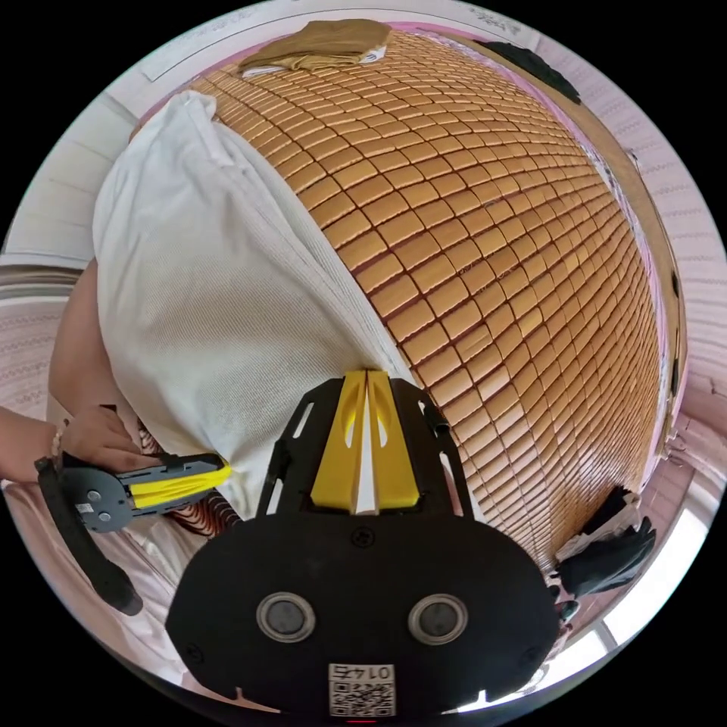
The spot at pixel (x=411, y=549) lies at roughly 4.1 cm from the camera.
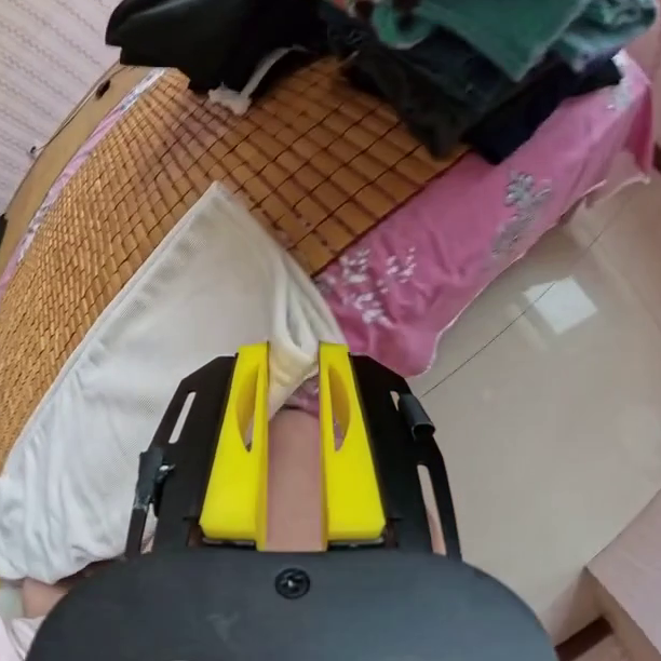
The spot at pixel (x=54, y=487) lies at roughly 33.7 cm from the camera.
